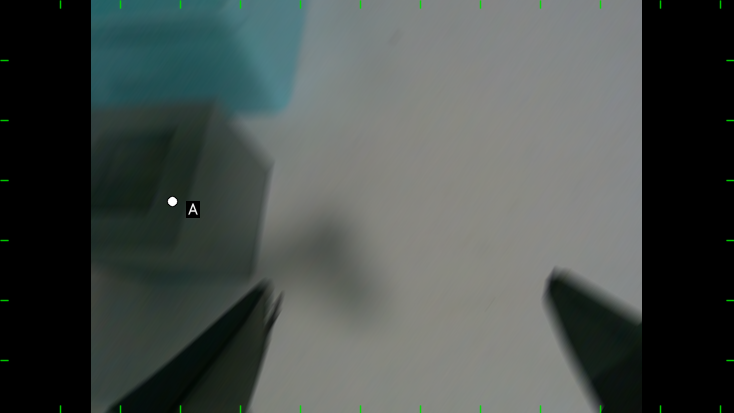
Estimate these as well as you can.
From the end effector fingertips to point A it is 13.6cm.
